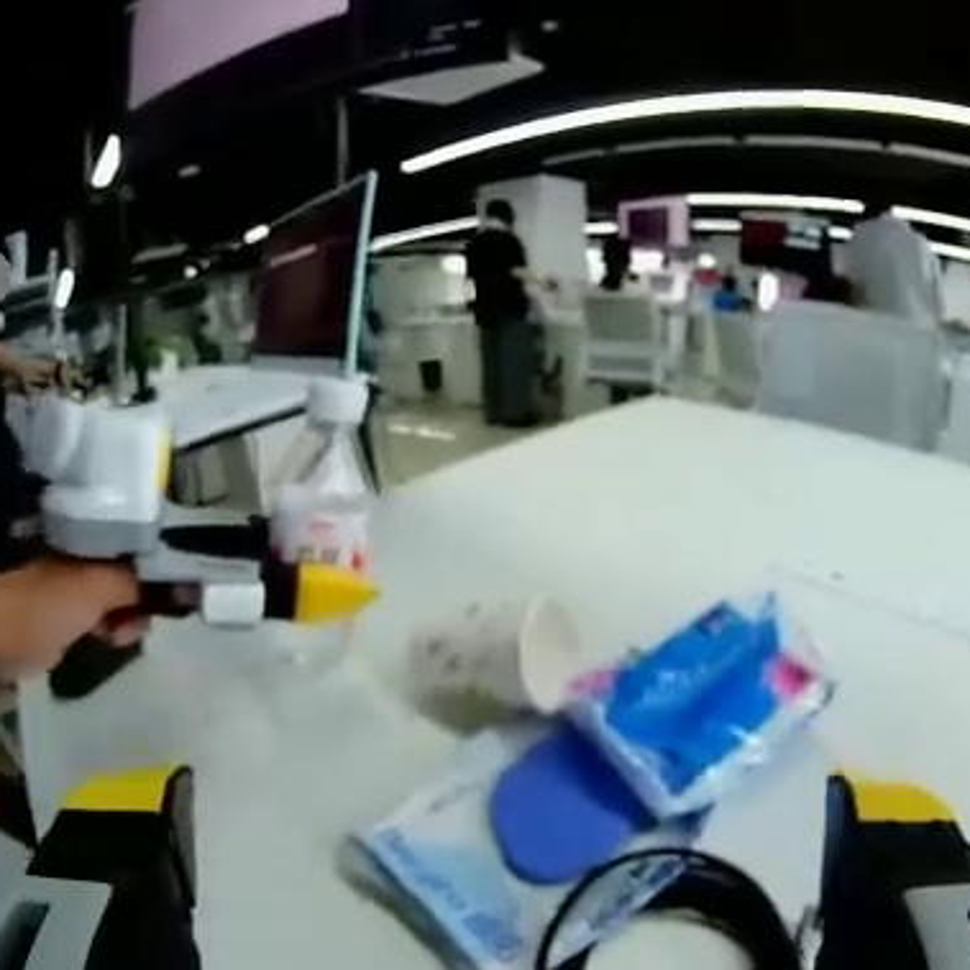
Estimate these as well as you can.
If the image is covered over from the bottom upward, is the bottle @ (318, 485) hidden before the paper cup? no
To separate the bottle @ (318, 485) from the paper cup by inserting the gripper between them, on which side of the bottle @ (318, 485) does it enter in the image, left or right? right
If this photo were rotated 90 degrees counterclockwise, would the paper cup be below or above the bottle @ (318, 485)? above
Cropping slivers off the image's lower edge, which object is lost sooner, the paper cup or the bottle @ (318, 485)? the paper cup
